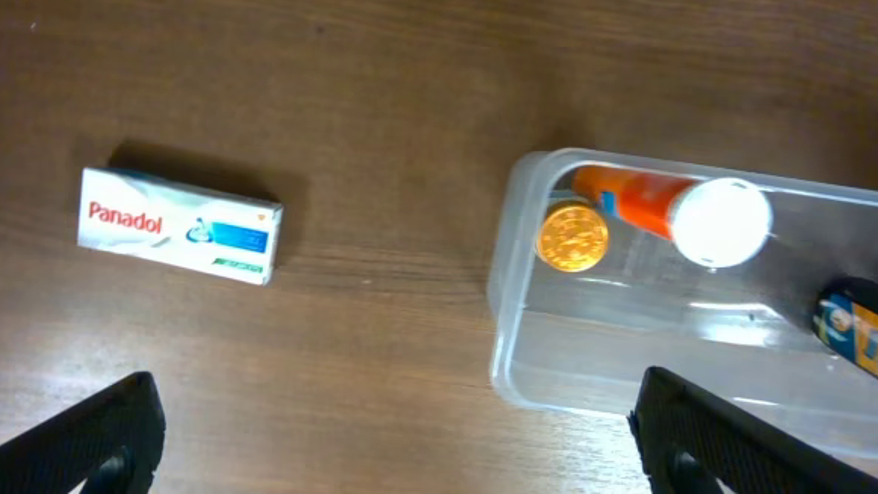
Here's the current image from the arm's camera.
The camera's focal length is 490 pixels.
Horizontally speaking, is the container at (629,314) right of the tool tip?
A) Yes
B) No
A)
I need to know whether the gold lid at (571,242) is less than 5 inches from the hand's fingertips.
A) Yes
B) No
B)
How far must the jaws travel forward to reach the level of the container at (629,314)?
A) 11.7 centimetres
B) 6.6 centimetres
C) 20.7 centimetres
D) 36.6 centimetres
C)
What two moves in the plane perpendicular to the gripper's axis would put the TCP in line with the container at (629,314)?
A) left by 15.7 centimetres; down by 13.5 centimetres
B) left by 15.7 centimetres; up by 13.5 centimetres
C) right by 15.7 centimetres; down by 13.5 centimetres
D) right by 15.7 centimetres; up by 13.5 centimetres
C)
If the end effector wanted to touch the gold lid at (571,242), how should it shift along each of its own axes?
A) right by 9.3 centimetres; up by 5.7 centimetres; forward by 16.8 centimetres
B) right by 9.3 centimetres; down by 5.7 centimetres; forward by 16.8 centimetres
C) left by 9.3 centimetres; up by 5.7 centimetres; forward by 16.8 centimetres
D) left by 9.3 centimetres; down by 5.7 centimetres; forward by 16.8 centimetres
B)
